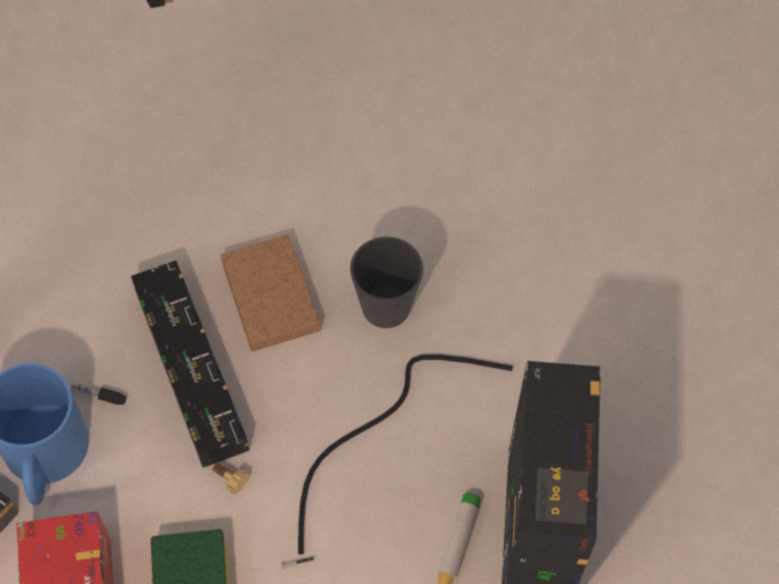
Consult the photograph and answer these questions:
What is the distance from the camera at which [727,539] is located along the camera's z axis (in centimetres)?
145.0

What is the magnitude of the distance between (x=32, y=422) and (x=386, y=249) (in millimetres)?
379

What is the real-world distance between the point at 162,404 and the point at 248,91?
37.1 centimetres

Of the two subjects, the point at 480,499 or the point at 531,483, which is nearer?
the point at 531,483

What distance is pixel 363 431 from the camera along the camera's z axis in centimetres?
149.3

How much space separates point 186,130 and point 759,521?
70.9cm

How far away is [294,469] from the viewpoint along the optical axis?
147.8 centimetres

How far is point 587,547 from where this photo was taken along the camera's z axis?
4.123ft

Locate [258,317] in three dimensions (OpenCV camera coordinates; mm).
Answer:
(-129, 25, 1528)

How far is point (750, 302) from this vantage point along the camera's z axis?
1.562 metres

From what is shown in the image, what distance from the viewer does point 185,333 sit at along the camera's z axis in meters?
1.501

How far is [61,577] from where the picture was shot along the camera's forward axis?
4.435 feet

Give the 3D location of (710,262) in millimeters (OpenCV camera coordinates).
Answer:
(326, -30, 1583)

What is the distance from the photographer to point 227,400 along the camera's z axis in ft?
4.821

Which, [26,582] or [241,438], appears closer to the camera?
[26,582]

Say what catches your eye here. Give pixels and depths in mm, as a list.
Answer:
- cup [386, 279]: 1555 mm
- bolt [232, 478]: 1449 mm

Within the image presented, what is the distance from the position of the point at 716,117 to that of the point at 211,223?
549 millimetres

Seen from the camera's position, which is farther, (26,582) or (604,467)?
(604,467)
